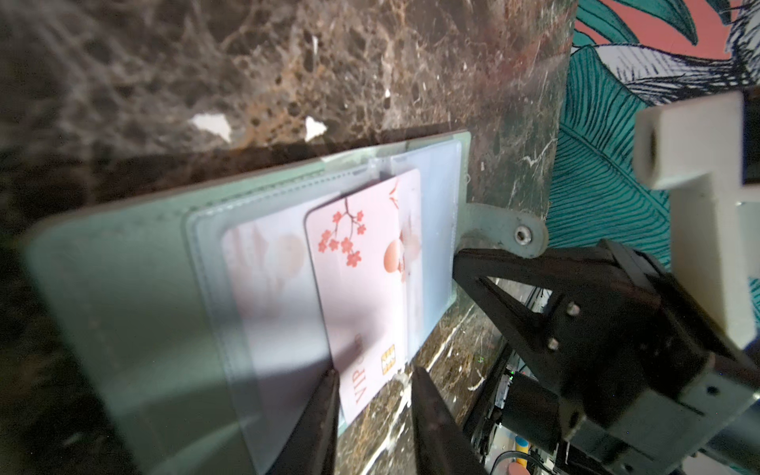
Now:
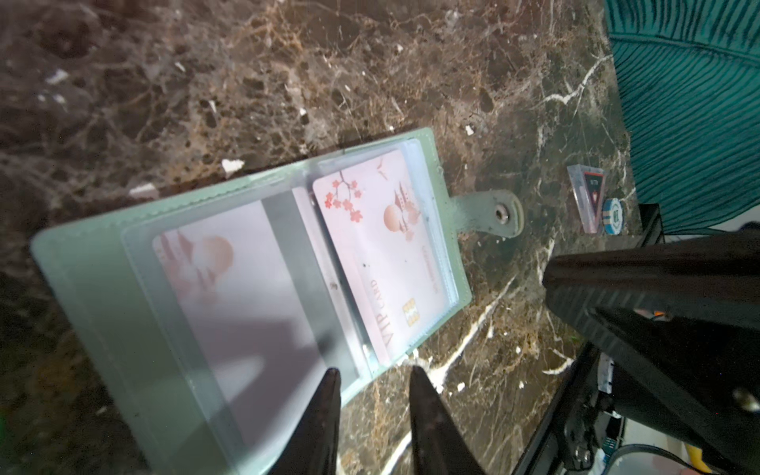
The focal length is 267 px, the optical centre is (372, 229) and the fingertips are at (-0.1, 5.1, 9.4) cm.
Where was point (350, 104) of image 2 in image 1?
[422, 104]
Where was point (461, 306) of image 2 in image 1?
[440, 325]
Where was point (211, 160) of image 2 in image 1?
[296, 111]
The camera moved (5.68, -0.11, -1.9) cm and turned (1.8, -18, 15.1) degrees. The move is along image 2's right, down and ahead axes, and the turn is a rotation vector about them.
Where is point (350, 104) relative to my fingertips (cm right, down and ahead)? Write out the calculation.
Same point in image 1: (422, 104)
Lens distortion: small
Without the rotation = (422, 104) rotated by (-1.8, 18, -15.1) degrees = (477, 82)
Shift in x = 477 - 350 = 127 px
Pixels from centre = 477 - 372 = 105 px
Depth = (focal length * move right - pixels from centre * move ahead) / shift = (267 * 5.68 - 105 * (-1.9)) / 127 = (1516.56 - (-199.5)) / 127 = 1716.06 / 127 = 13.5 cm
Right of the camera ~ -1.1 cm
Down from the camera ~ -5.9 cm
Offset = (right, down, depth) - fingertips = (-1.1, -5.9, 13.5) - (-0.1, 5.1, 9.4) = (-1.0, -11.0, 4.1) cm
If I closed now, would that point be between the fingertips? no
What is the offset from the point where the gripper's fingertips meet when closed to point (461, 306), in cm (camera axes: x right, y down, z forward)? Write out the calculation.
Same point in image 1: (440, 325)
Lens distortion: small
Without the rotation = (440, 325) rotated by (-1.8, 18, -15.1) degrees = (571, 314)
Shift in x = 571 - 461 = 110 px
Pixels from centre = 571 - 372 = 199 px
Depth = (focal length * move right - pixels from centre * move ahead) / shift = (267 * 5.68 - 199 * (-1.9)) / 110 = (1516.56 - (-378.1)) / 110 = 1894.66 / 110 = 17.2 cm
Right of the camera ~ 5.8 cm
Down from the camera ~ 4.7 cm
Offset = (right, down, depth) - fingertips = (5.8, 4.7, 17.2) - (-0.1, 5.1, 9.4) = (5.9, -0.4, 7.8) cm
If I closed now, would that point be between the fingertips? no
